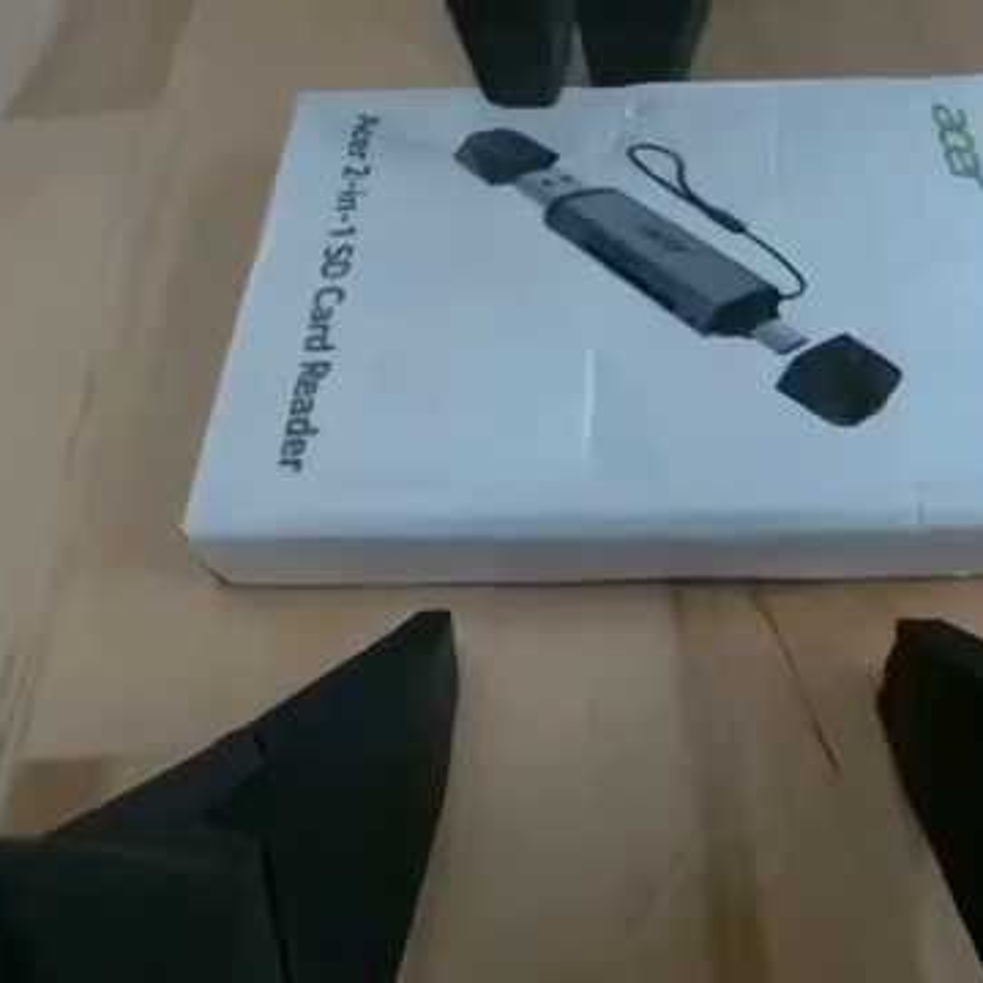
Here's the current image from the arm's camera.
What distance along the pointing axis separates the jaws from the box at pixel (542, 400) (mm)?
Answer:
10
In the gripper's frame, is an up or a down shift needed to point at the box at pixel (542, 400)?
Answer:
up
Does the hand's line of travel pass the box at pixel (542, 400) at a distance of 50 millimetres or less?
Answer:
yes
